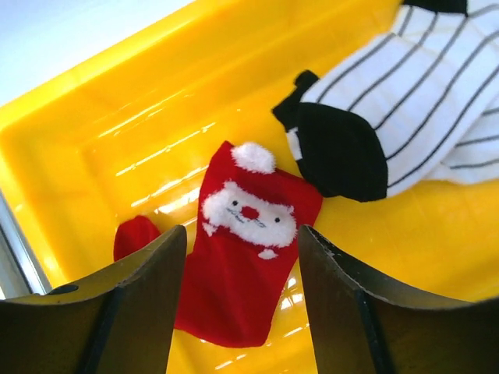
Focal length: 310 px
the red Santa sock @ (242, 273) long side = 12.0 centimetres.
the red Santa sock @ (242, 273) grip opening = 6.9 centimetres.
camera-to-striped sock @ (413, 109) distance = 17.5 centimetres.
